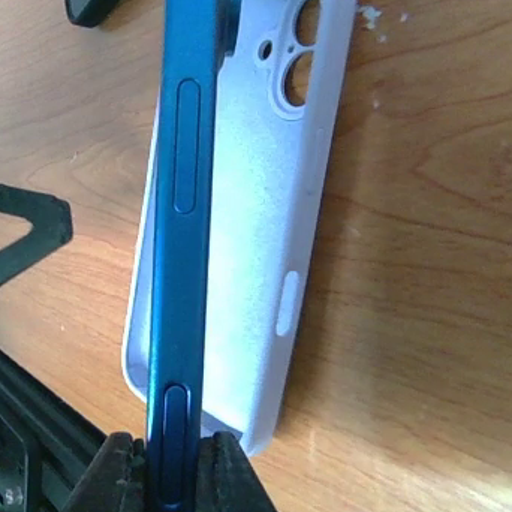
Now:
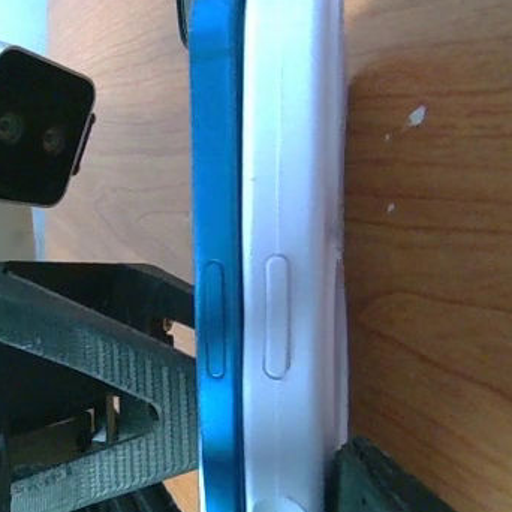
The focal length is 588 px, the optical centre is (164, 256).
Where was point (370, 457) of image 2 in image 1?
on the gripper
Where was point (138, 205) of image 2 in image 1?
[28, 166]
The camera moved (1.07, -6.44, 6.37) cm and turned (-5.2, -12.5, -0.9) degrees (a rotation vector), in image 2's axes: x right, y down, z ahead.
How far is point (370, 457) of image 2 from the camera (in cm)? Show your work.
Match in image 1: it moves with the camera, so can't triangulate
Depth ≈ 8.3 cm
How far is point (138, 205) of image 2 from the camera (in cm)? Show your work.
Match in image 1: (28, 166)
Lens distortion: small
Corrected for the turn = (28, 166) rotated by (5.2, 12.5, 0.9) degrees = (159, 112)
Parallax in y = 112 - 205 = -93 px
Pixels from centre = 112 - 256 = -144 px
Depth = (focal length * move down - pixels from centre * move ahead) / parallax = (588 * (-6.44) - (-144) * 6.37) / (-93) = (-3786.72 - (-917.28)) / (-93) = -2869.44 / (-93) = 30.9 cm
